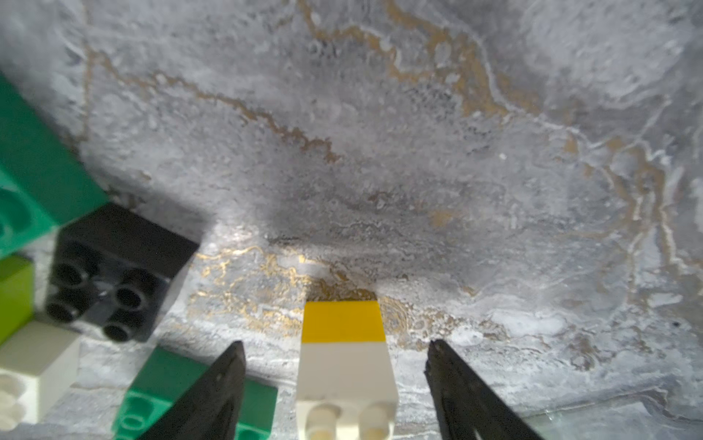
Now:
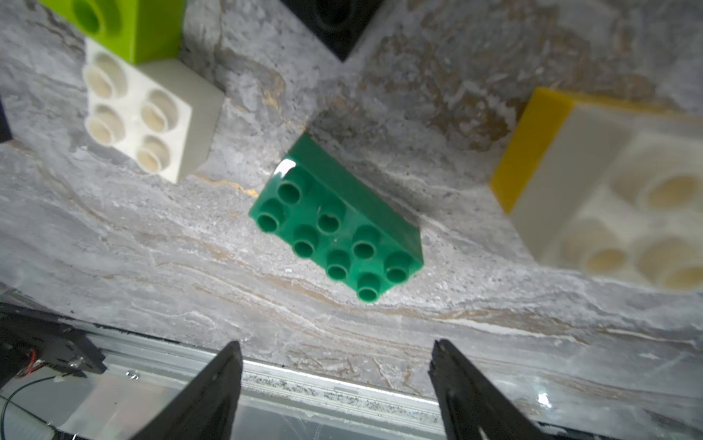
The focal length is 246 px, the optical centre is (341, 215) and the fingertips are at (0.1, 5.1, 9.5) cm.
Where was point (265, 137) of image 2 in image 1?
[126, 353]
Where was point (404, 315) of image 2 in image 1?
out of view
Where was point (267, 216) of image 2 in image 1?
[131, 417]
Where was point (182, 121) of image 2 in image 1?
[30, 388]
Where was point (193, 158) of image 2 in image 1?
[60, 384]
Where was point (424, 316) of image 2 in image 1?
out of view
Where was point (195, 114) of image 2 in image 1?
[43, 377]
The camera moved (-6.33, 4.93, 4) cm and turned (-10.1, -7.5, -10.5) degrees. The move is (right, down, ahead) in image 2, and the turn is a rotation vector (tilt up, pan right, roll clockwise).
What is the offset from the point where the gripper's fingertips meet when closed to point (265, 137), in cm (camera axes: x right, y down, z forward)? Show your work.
In image 1: (126, 353)
Lens distortion: small, but non-square pixels can throw off triangulation
Estimated depth ≈ 9.7 cm
Right of the camera ≈ -3.0 cm
Down from the camera ≈ -2.8 cm
From the fingertips = (right, down, depth) - fingertips = (-3.0, -2.8, 9.7) - (0.1, 5.1, 9.5) = (-3.1, -7.9, 0.2) cm
If I closed now, would that point be between the fingertips? no
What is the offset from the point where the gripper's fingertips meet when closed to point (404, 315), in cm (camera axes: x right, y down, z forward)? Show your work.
In image 1: out of view, so can't triangulate
Estimated depth ≈ 14.1 cm
Right of the camera ≈ 3.7 cm
Down from the camera ≈ 5.3 cm
From the fingertips = (right, down, depth) - fingertips = (3.7, 5.3, 14.1) - (0.1, 5.1, 9.5) = (3.6, 0.2, 4.6) cm
If I closed now, would that point be between the fingertips? no
